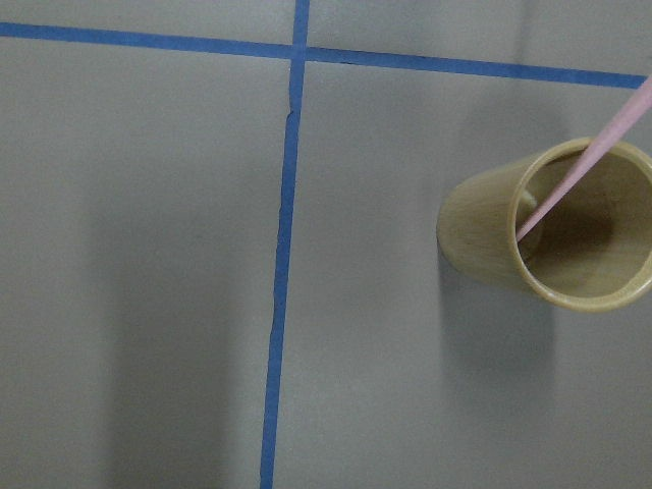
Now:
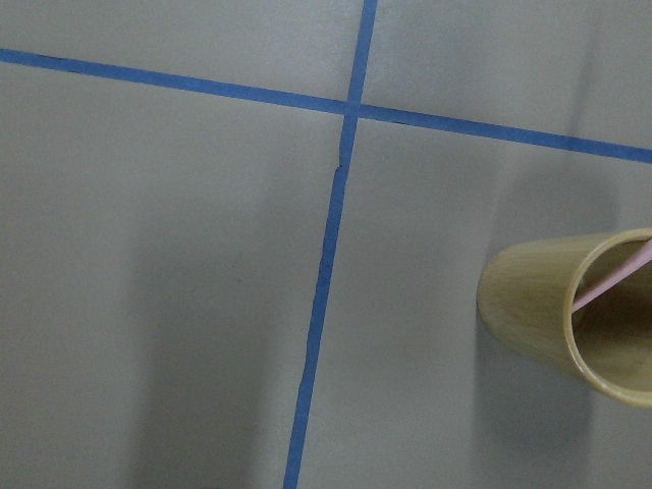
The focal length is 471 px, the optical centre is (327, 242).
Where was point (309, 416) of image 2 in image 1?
[282, 362]
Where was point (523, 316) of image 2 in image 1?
[475, 240]
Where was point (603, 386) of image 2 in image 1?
[549, 295]
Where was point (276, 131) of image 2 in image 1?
[223, 82]
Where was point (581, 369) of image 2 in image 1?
[527, 280]
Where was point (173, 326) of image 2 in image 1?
[138, 287]
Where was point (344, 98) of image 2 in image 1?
[289, 41]
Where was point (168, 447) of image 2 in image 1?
[146, 406]
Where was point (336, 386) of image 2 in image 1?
[306, 331]
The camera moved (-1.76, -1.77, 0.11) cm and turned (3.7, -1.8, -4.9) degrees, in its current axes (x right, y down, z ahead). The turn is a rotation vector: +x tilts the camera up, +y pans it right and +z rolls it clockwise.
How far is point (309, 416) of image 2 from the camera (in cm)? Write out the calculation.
In image 1: (282, 362)
Lens distortion: small
With the camera's turn undone = (282, 362) rotated by (-3.7, 1.8, 4.9) degrees = (285, 391)
Shift in y = 391 − 416 = -25 px
Pixels from centre = 391 − 242 = 149 px
Depth = (focal length × move down − pixels from centre × move ahead) ÷ shift = (471 × (-1.77) − 149 × 0.11) ÷ (-25) = (-833.67 − 16.39) ÷ (-25) = -850.06 ÷ (-25) = 34.0 cm
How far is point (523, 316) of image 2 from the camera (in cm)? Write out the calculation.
In image 1: (475, 240)
Lens distortion: small
With the camera's turn undone = (475, 240) rotated by (-3.7, 1.8, 4.9) degrees = (490, 284)
Shift in x = 490 − 523 = -33 px
Pixels from centre = 490 − 327 = 163 px
Depth = (focal length × move right − pixels from centre × move ahead) ÷ shift = (471 × (-1.76) − 163 × 0.11) ÷ (-33) = (-828.96 − 17.93) ÷ (-33) = -846.89 ÷ (-33) = 25.7 cm
